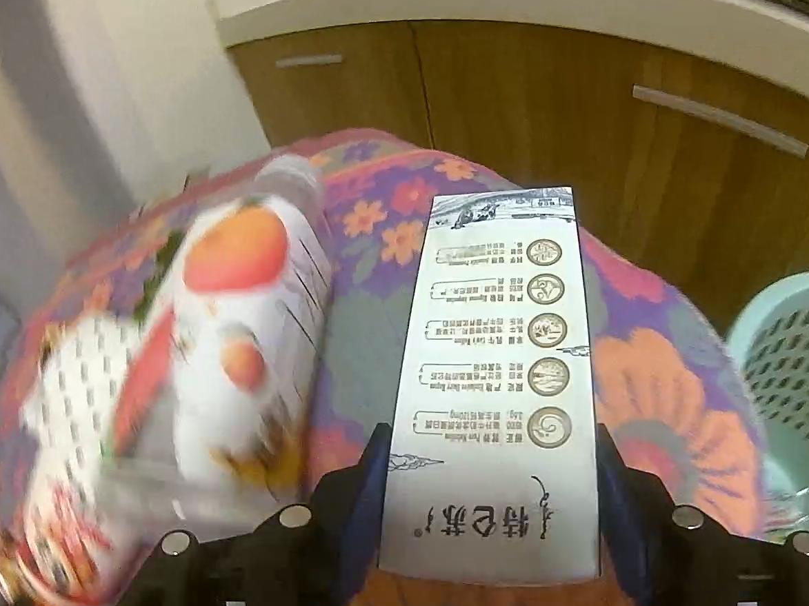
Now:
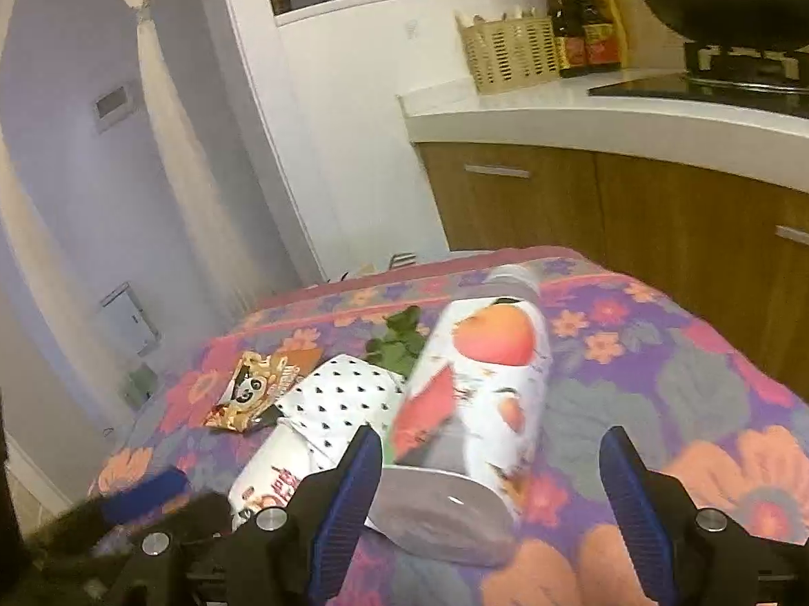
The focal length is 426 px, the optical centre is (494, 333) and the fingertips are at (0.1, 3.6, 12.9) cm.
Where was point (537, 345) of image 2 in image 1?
[295, 255]
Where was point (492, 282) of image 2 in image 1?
[258, 182]
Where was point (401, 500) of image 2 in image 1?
[120, 511]
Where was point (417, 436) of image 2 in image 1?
[131, 416]
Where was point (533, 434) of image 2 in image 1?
[292, 381]
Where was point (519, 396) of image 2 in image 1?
[257, 333]
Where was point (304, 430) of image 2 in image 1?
[48, 427]
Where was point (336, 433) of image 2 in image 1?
[81, 421]
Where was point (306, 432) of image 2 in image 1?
[51, 429]
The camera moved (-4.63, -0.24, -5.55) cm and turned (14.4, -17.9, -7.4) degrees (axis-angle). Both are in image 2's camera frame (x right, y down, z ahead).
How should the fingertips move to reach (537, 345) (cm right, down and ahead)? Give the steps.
Same point in image 1: (295, 255)
Lens distortion: too large to triangulate
Estimated depth ≈ 21.5 cm
Right of the camera = (x - centre x) * depth / focal length = (537 - 494) * 21.5 / 426 = 2.2 cm
Down from the camera = (y - centre y) * depth / focal length = (345 - 333) * 21.5 / 426 = 0.6 cm
From the fingertips = (right, down, depth) - fingertips = (2.2, 0.6, 21.5) - (0.1, 3.6, 12.9) = (2.1, -3.0, 8.6) cm
Between the fingers? no
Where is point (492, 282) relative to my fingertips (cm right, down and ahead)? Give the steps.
Same point in image 1: (258, 182)
Lens distortion: too large to triangulate
Estimated depth ≈ 26.8 cm
Right of the camera = (x - centre x) * depth / focal length = (492 - 494) * 26.8 / 426 = -0.1 cm
Down from the camera = (y - centre y) * depth / focal length = (282 - 333) * 26.8 / 426 = -3.2 cm
From the fingertips = (right, down, depth) - fingertips = (-0.1, -3.2, 26.8) - (0.1, 3.6, 12.9) = (-0.2, -6.8, 13.9) cm
Between the fingers? no
